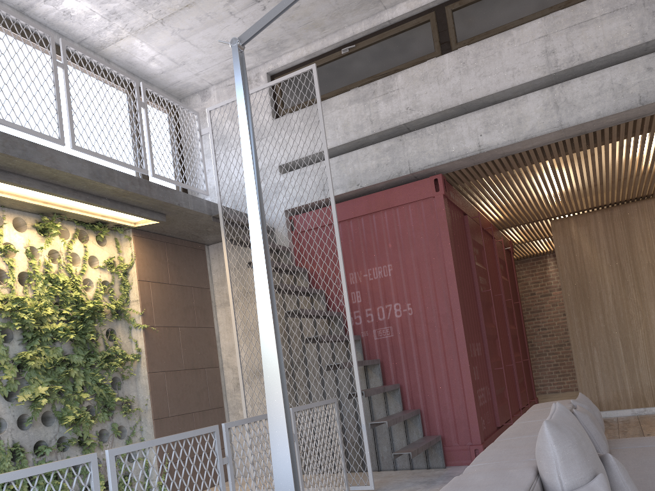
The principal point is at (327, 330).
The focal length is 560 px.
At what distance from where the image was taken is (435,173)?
615 centimetres

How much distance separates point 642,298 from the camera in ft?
27.7

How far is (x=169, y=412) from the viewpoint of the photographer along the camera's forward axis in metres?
6.17

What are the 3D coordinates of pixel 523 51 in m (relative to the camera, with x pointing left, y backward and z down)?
(-1.93, -5.53, -2.74)

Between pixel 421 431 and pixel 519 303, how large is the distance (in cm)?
422

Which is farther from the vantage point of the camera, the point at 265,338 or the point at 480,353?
the point at 480,353

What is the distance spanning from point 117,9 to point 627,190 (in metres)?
7.03

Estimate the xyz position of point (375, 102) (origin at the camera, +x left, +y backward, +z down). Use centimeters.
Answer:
(-54, -623, -253)

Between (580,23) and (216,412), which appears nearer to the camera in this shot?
(580,23)

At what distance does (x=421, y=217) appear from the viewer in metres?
6.11

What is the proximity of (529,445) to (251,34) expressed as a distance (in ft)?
7.23

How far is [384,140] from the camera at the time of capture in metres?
6.48

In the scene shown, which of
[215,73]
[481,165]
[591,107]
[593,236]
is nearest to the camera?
[591,107]

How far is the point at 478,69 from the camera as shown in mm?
5722

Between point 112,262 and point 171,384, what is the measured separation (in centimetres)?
146

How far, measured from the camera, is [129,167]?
504 centimetres

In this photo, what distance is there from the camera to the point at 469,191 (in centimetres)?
701

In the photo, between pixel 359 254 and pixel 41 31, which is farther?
pixel 359 254

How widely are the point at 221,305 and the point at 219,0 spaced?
3382mm

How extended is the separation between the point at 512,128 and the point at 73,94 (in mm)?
4558

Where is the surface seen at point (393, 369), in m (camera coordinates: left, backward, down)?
(-0.74, -6.24, 0.44)

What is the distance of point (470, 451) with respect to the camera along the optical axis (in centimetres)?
579

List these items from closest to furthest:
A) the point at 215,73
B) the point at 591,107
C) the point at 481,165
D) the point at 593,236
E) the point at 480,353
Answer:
1. the point at 591,107
2. the point at 481,165
3. the point at 480,353
4. the point at 215,73
5. the point at 593,236
